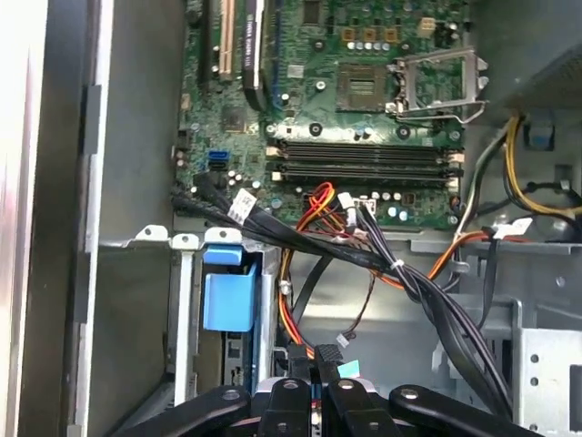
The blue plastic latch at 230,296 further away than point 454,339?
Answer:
No.
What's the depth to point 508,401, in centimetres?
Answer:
18.6 centimetres.
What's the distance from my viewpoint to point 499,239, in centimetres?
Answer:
23.1 centimetres.
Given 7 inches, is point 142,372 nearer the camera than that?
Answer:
No.
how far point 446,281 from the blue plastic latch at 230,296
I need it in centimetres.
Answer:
19.7 centimetres.
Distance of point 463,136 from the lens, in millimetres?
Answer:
312 millimetres.
